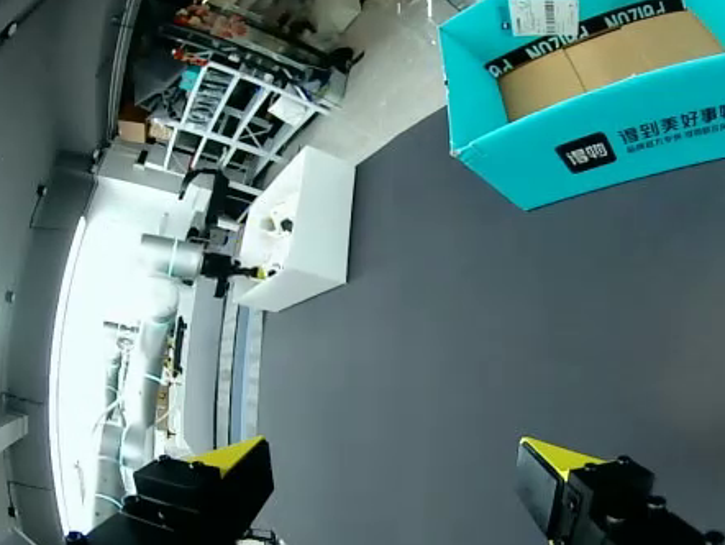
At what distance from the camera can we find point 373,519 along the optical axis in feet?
1.634

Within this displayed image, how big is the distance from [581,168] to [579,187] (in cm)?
4.2

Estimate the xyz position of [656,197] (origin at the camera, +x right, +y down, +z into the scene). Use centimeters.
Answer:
(32.4, -9.9, 27.7)

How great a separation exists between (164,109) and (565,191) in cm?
414.4

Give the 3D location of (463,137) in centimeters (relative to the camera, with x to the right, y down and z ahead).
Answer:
(10.9, -15.6, 35.6)

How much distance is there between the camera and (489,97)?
44.5cm

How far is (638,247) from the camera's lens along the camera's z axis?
0.944 feet

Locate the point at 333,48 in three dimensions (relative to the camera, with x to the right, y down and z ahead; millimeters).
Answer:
(-465, -3122, 4043)

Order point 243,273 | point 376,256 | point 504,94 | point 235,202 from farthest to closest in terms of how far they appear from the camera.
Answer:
point 235,202, point 243,273, point 376,256, point 504,94

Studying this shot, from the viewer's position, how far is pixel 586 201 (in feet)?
1.157

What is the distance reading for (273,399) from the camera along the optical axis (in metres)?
0.917

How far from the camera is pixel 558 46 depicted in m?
0.407

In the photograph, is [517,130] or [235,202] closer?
[517,130]

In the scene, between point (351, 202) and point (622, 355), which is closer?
point (622, 355)

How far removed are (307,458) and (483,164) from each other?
2.316ft

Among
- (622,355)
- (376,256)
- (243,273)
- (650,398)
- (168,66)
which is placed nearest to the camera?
(650,398)

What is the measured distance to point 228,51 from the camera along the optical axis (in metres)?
2.558

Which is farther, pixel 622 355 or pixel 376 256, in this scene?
pixel 376 256

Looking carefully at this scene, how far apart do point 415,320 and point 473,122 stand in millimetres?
313

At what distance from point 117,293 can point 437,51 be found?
448.0cm

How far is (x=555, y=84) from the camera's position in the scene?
41.1 cm

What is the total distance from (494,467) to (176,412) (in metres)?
4.533

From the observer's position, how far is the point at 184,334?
11.617ft
